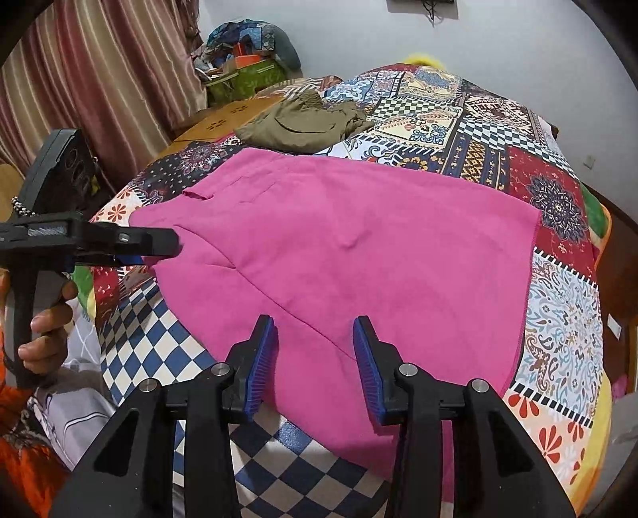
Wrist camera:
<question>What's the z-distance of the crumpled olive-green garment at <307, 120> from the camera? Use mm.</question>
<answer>429 mm</answer>
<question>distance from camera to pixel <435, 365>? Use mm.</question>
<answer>101 mm</answer>
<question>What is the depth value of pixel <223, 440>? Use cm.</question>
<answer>4.7 cm</answer>
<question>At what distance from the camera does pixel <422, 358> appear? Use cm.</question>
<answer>10.4 cm</answer>
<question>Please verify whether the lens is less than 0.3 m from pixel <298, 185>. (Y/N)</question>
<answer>Y</answer>
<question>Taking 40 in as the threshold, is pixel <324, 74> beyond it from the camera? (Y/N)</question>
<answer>Y</answer>
